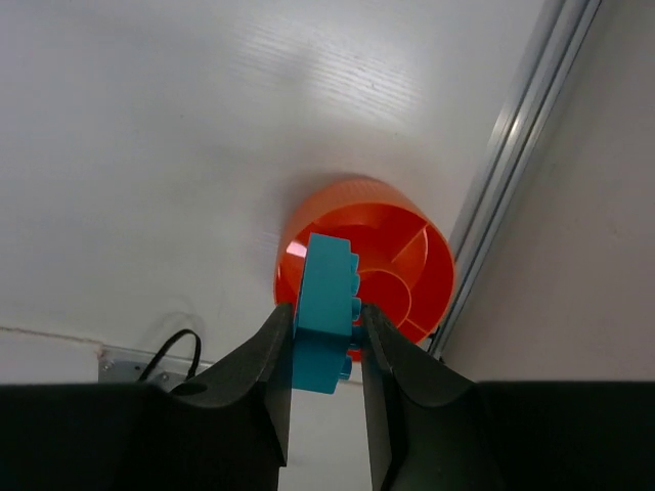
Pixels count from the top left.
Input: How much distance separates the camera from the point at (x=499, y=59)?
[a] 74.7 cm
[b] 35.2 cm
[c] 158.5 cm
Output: [b]
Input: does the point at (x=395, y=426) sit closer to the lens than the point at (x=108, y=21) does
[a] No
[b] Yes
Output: [b]
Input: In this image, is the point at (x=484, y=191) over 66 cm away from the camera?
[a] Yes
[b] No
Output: [b]
